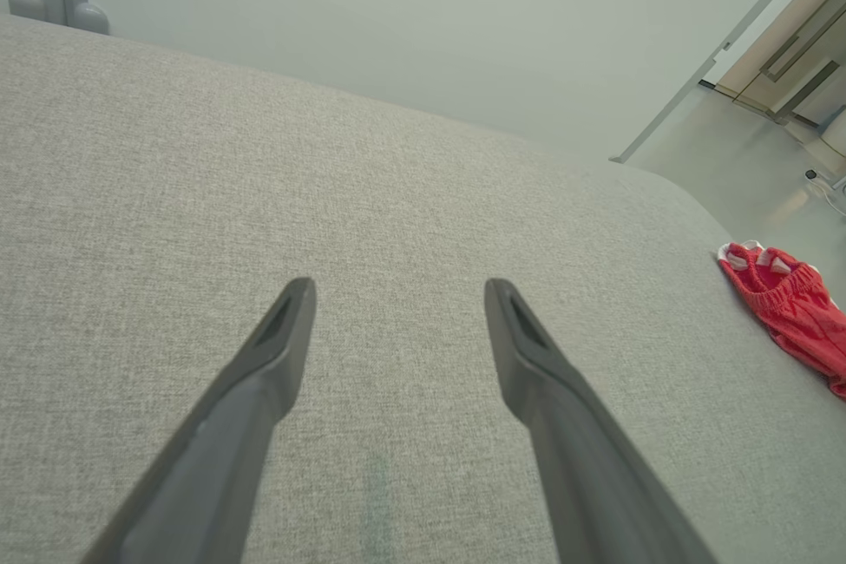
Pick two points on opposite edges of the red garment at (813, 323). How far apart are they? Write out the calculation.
Physical size ≈ 5.8 cm
Endpoints: (782, 349), (835, 305)
Size in pixels = √((835 - 782)² + (349 - 305)²) = 69 px
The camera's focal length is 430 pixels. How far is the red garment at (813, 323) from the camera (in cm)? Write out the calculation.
Distance from the camera = focal length · physical size / size in pixels = 430 · 5.8 / 69 = 36.1 cm
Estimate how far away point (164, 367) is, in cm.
15.5
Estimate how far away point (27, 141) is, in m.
0.196
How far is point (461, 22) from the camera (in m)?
0.585
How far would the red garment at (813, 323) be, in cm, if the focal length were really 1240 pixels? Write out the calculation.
Distance from the camera = focal length · physical size / size in pixels = 1240 · 5.8 / 69 = 104.2 cm
